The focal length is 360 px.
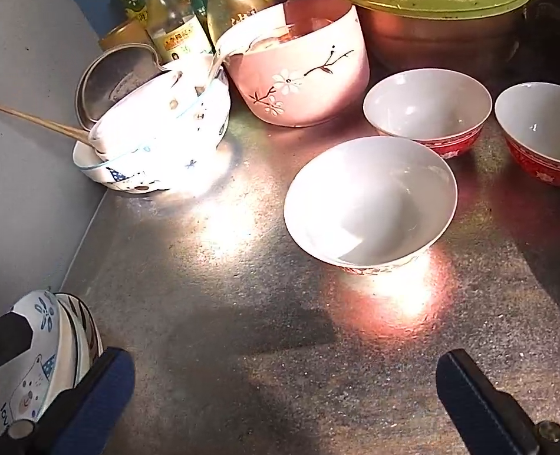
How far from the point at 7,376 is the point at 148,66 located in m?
0.38

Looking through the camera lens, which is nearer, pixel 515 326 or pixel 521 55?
pixel 515 326

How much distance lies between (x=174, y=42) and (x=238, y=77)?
146 millimetres

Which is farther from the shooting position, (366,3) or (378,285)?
(366,3)

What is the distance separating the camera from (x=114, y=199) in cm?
43.8

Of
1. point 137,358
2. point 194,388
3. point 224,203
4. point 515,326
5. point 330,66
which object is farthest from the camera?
point 224,203

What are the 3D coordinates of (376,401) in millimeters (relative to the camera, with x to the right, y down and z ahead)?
(57, 101, 190)

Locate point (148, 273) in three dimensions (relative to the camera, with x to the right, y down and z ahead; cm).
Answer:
(-12.5, 4.2, 32.8)

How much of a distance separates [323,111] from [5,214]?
39.1 cm

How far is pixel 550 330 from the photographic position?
0.562 ft

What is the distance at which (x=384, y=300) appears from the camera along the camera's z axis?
0.751 ft

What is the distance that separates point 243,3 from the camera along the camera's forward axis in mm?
387

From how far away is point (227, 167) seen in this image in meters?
0.39

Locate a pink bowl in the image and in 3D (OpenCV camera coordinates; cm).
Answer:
(304, 69), at (2.2, -14.4, 30.7)

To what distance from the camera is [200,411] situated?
0.22 metres

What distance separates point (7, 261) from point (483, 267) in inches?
19.17

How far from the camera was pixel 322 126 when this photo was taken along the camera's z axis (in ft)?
1.23

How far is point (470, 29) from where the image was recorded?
0.27 meters
